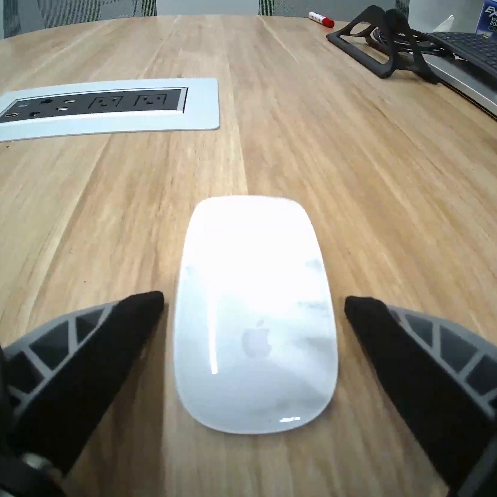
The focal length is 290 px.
Q: open gripper how much for the white mouse (cm)?
A: 5.8 cm
Q: What is the distance between the camera and the white mouse (cm)?
A: 10.1 cm
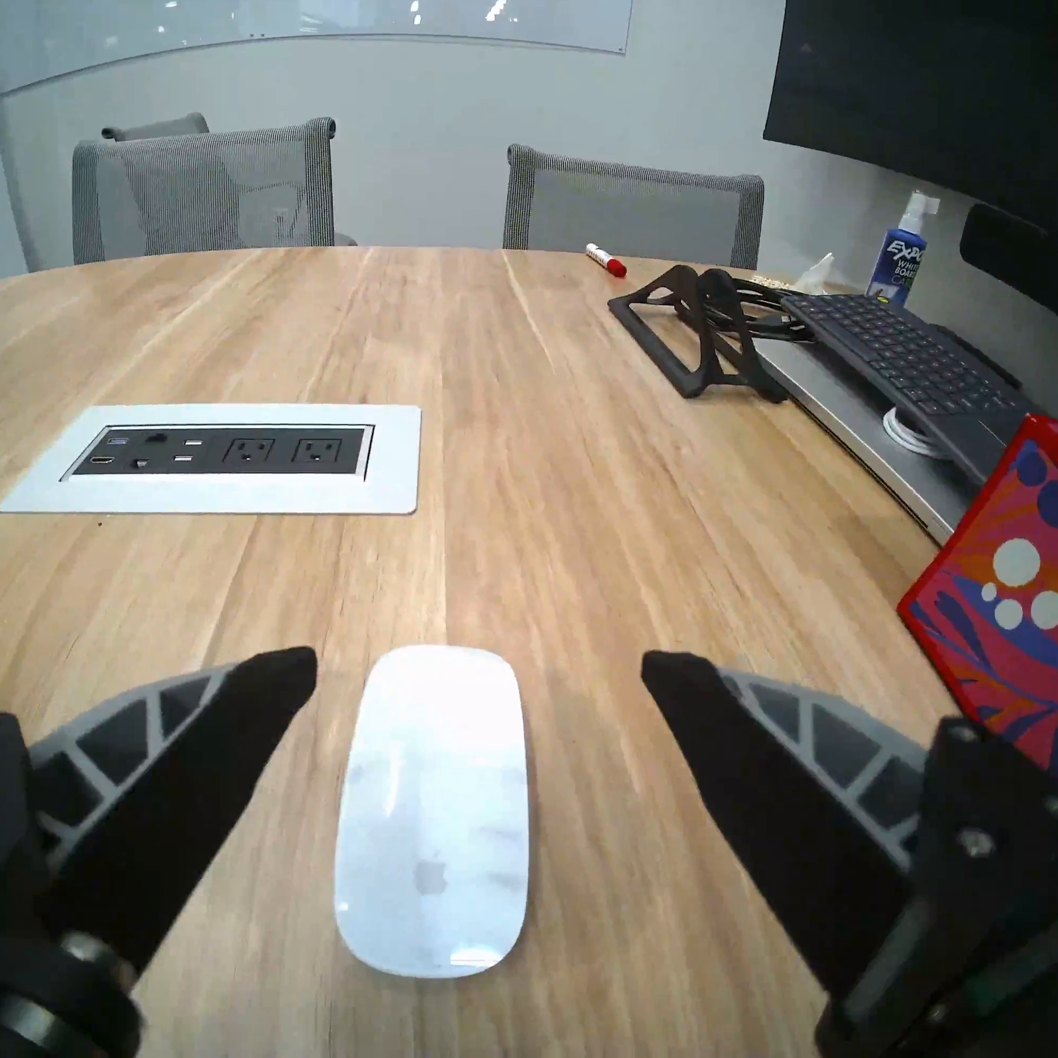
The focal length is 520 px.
Q: What is the distance between the camera and the white mouse (cm)?
A: 14.9 cm
